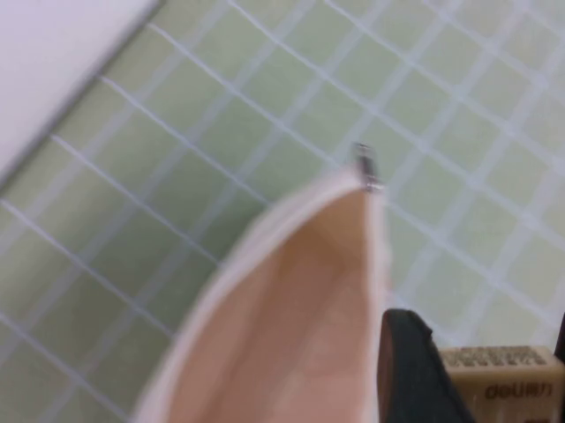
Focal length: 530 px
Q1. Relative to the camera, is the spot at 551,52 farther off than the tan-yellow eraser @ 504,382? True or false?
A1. true

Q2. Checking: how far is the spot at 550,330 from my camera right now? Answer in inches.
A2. 13.4

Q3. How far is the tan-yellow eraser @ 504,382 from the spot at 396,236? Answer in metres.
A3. 0.250

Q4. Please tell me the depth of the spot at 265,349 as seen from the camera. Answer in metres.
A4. 0.320

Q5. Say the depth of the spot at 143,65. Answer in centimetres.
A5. 37.8

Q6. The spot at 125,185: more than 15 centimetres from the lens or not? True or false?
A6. true

